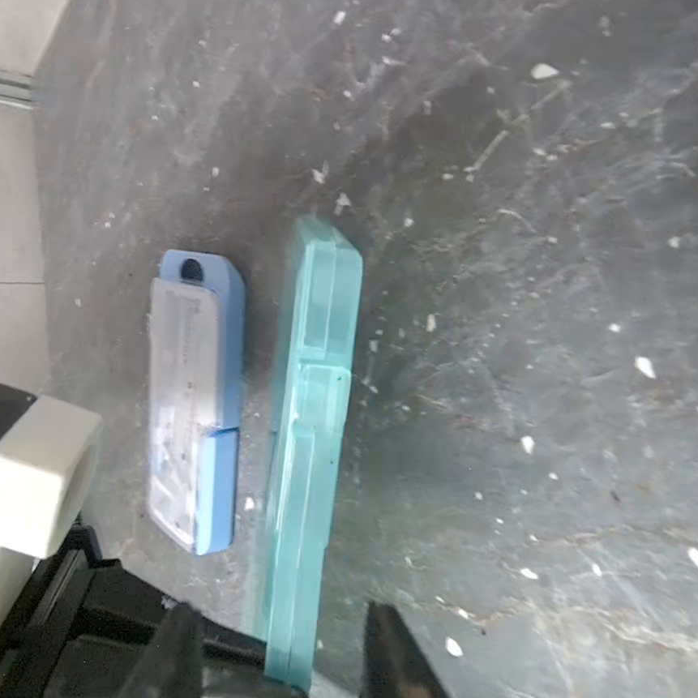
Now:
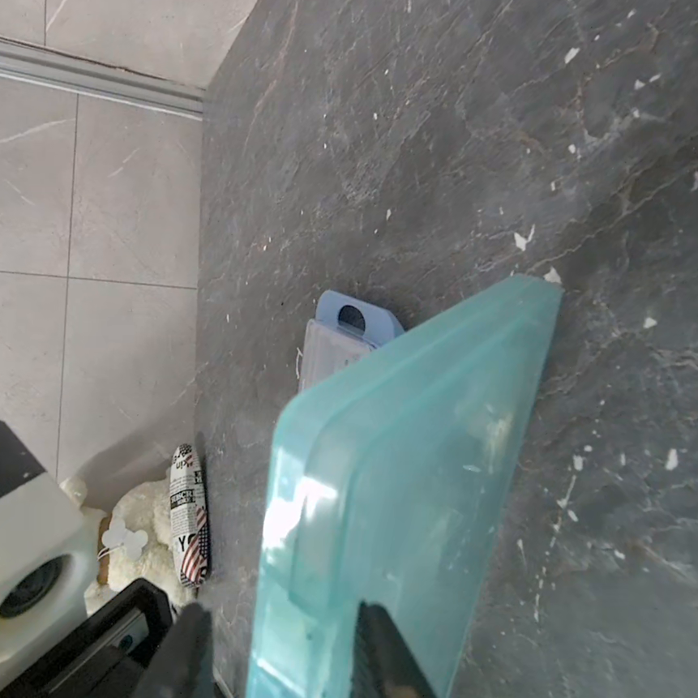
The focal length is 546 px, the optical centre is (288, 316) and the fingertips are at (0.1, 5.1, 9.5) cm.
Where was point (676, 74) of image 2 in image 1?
[408, 27]
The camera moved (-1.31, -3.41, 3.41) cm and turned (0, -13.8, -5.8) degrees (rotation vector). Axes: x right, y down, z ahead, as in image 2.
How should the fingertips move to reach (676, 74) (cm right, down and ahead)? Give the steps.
Match in image 1: (408, 27)
Lens distortion: small
Without the rotation = (408, 27) rotated by (0, 13.8, 5.8) degrees = (589, 21)
Parallax in x = 589 − 676 = -87 px
Pixels from centre = 589 − 288 = 301 px
Depth = (focal length × move right − pixels from centre × move ahead) / parallax = (546 × (-1.31) − 301 × 3.41) / (-87) = (-715.26 − 1026.41) / (-87) = -1741.67 / (-87) = 20.0 cm
Right of the camera ≈ 14.3 cm
Down from the camera ≈ -8.3 cm
From the fingertips = (right, down, depth) − fingertips = (14.3, -8.3, 20.0) − (0.1, 5.1, 9.5) = (14.2, -13.4, 10.5) cm
Between the fingers? no
